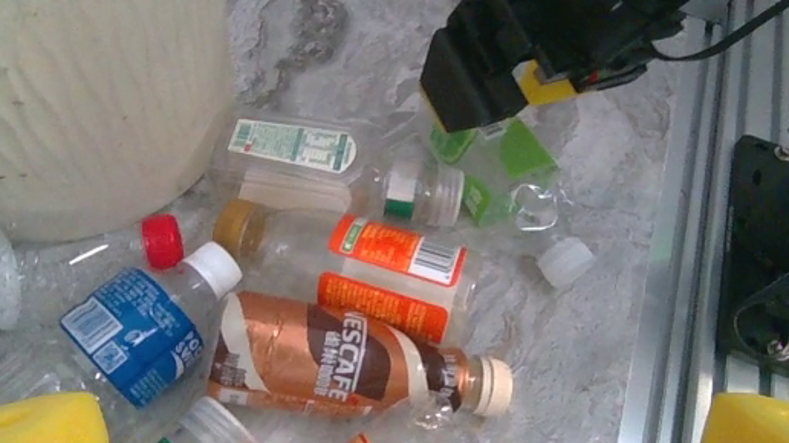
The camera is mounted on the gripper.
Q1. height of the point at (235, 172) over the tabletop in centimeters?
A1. It's 4.9 centimeters up.

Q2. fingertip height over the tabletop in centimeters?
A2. The tips are 26.0 centimeters up.

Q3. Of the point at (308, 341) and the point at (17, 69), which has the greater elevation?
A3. The point at (17, 69) is higher.

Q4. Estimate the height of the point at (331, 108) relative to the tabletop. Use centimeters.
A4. It's 0.0 centimeters up.

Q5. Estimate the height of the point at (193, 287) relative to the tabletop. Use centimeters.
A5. It's 4.5 centimeters up.

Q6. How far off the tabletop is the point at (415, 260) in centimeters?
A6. It's 6.2 centimeters up.

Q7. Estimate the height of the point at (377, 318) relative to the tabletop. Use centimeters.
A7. Its height is 4.1 centimeters.

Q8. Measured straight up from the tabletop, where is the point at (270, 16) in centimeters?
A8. It's 0.0 centimeters up.

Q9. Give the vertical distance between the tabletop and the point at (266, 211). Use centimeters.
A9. It's 2.7 centimeters up.

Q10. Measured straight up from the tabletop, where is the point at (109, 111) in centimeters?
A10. Its height is 11.0 centimeters.

